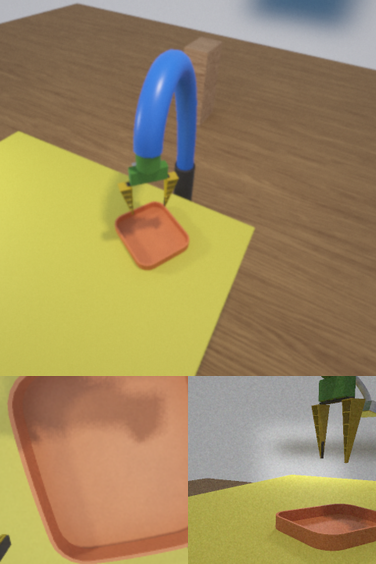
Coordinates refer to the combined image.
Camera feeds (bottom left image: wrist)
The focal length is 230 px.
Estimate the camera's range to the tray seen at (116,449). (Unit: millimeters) 244mm
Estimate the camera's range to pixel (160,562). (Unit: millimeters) 282mm
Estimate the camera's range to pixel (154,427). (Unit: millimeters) 232mm
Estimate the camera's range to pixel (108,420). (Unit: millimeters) 236mm
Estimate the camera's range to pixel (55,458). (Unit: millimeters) 254mm
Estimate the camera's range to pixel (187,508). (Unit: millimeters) 253mm
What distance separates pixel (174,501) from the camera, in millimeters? 253mm
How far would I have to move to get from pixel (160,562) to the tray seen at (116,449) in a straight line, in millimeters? 164mm
